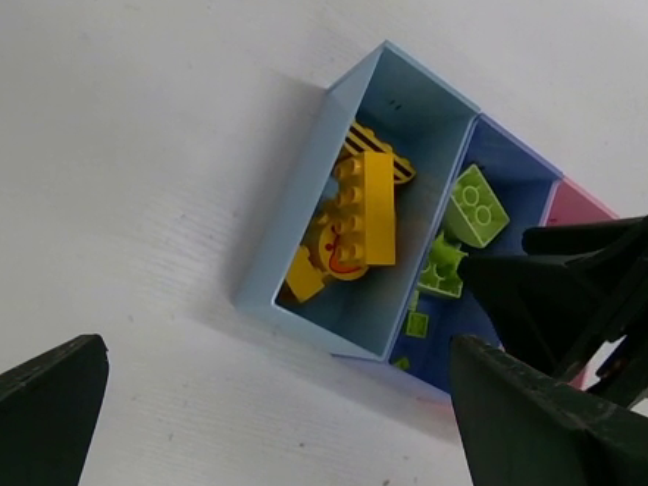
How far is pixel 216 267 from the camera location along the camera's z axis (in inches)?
13.85

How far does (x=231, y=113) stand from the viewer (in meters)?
0.368

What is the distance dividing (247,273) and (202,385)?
0.074 meters

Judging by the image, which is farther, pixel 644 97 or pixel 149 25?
pixel 644 97

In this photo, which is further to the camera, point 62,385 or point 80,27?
point 80,27

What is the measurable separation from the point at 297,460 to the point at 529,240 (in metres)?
0.196

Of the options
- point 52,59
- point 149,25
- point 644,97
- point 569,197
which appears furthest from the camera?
point 644,97

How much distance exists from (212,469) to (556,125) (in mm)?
385

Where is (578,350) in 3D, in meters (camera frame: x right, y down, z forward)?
(0.100, 0.042, 0.228)

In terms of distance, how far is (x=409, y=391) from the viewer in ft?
1.271

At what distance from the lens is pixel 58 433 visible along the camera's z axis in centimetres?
11.6

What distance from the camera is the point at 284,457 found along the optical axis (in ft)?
1.172

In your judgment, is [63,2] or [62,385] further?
[63,2]

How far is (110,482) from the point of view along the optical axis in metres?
0.309

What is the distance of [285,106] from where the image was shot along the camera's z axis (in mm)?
385

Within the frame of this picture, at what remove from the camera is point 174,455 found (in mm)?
327

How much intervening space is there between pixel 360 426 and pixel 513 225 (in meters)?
0.171

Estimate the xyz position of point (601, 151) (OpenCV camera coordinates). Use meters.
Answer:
(0.241, -0.079, 0.518)

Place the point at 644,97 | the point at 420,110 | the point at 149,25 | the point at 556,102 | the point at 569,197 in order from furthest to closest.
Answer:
1. the point at 644,97
2. the point at 556,102
3. the point at 569,197
4. the point at 420,110
5. the point at 149,25

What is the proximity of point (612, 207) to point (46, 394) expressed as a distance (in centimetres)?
51.3

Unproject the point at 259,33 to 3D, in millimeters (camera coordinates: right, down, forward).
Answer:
(-43, -137, 383)

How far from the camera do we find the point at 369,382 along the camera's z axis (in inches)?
15.36

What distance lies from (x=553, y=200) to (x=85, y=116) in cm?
29.5
